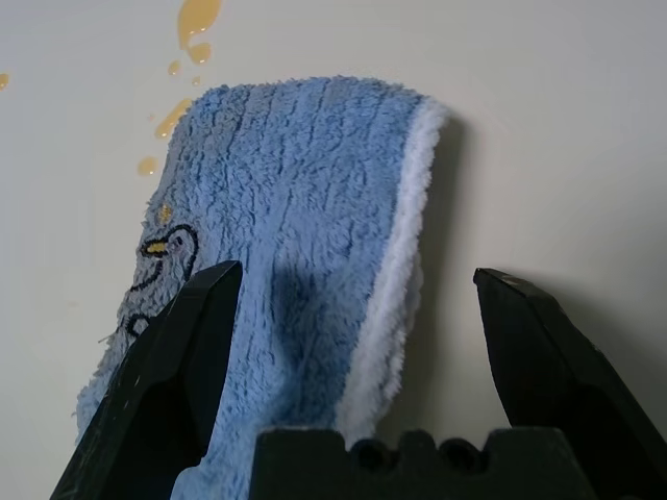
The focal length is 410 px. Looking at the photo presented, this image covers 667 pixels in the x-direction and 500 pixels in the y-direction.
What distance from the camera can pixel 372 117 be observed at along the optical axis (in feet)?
0.44

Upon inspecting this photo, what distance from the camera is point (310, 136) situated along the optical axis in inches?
5.63

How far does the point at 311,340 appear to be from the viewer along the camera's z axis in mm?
130

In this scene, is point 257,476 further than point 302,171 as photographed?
No

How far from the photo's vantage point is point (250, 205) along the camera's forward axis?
149 millimetres

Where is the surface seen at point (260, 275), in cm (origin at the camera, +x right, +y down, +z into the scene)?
(-2.3, 0.9, 14.2)

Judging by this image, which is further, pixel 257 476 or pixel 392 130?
pixel 392 130

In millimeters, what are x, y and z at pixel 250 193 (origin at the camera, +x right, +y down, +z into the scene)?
(-28, -21, 149)

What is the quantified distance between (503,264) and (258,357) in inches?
3.28

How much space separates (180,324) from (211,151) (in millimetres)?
94

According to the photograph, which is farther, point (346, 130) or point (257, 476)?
point (346, 130)

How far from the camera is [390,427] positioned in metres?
0.13

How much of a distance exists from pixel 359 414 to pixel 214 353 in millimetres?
46

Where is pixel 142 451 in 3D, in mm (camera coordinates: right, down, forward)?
(-31, 34, 68)

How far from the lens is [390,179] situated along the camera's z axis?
0.13 meters

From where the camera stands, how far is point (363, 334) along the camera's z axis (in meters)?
0.12

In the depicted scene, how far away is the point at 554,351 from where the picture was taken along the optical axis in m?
0.08

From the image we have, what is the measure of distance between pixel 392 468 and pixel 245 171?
118mm

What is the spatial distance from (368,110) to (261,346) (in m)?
0.09

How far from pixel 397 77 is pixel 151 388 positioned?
13.8 centimetres

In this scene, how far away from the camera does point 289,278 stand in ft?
0.45
